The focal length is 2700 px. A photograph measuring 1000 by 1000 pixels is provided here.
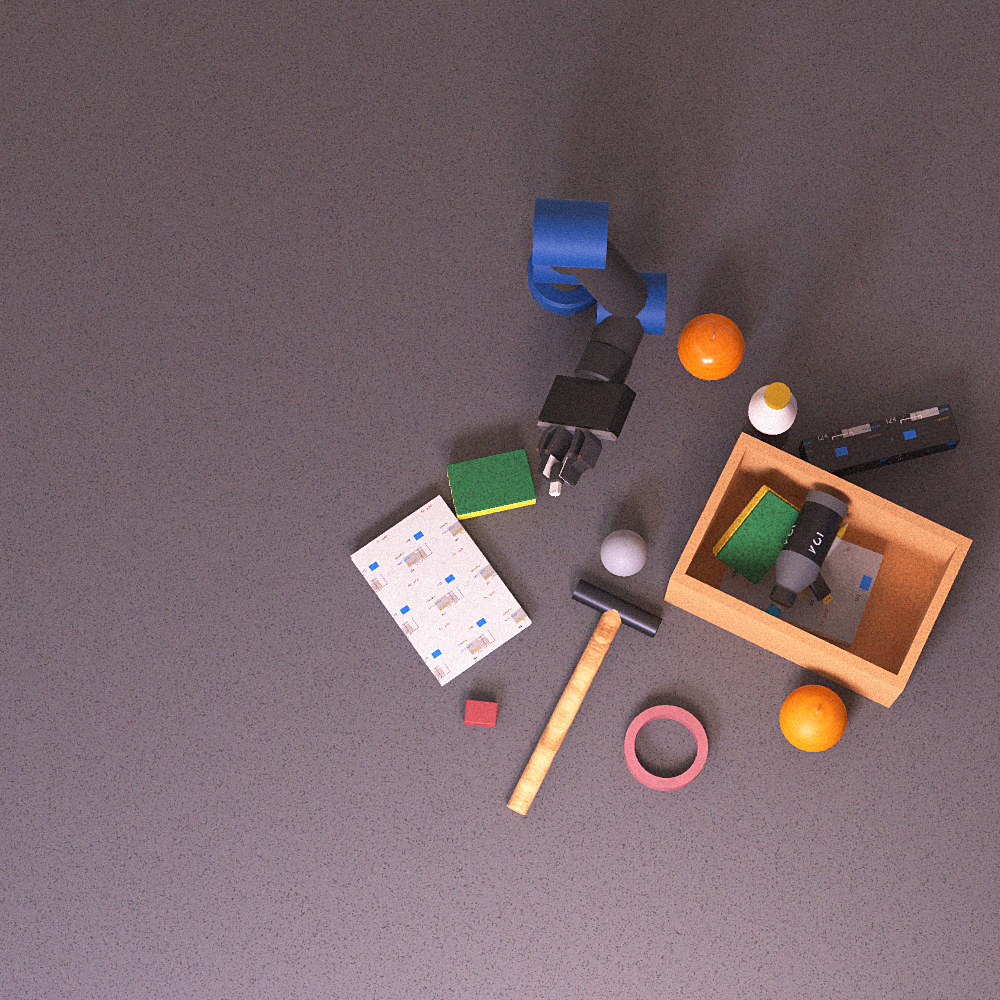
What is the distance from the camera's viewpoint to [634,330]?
10.667 feet

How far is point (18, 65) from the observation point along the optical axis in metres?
3.46

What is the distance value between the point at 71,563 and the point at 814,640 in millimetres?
907

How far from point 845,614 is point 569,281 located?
524 mm

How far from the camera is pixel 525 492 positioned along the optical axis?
329.0 centimetres

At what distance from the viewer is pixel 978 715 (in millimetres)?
3252

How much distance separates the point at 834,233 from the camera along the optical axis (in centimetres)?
340.2

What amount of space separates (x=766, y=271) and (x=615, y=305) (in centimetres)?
27.8

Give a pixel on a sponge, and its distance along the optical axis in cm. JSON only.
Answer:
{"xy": [757, 535], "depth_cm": 322.3}

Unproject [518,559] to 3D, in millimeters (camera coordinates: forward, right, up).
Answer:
(3301, 23, -73)

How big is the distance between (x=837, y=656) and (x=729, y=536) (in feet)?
0.65

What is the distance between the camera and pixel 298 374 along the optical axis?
132.24 inches

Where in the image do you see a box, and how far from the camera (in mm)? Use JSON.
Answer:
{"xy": [882, 442], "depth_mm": 3292}

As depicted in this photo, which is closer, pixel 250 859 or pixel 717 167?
pixel 250 859

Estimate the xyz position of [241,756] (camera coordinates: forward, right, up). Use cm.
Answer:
(324.2, -31.0, -30.8)

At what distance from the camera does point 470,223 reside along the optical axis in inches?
134.13

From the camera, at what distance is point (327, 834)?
3219 millimetres

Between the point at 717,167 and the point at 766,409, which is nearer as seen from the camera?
the point at 766,409
